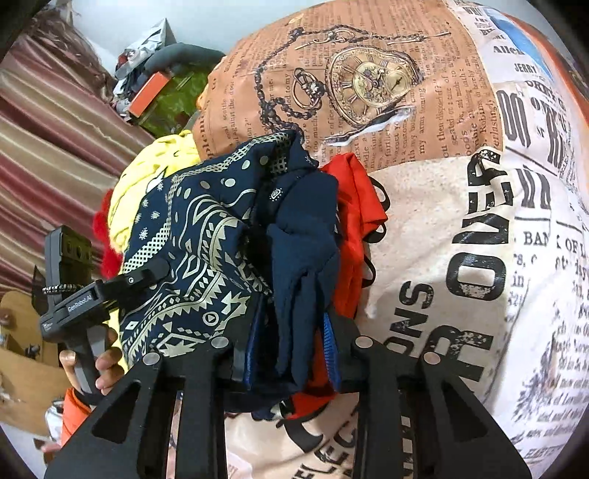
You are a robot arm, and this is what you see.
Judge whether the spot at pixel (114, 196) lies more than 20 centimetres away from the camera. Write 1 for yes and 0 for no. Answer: 1
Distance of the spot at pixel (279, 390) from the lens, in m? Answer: 0.092 metres or so.
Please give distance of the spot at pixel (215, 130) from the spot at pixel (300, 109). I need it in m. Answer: That's roughly 0.125 metres.
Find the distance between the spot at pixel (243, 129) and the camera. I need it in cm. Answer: It's 28.1 centimetres away.
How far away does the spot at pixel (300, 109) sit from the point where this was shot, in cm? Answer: It's 25.7 centimetres away.
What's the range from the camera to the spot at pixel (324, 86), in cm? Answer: About 23.6 centimetres.
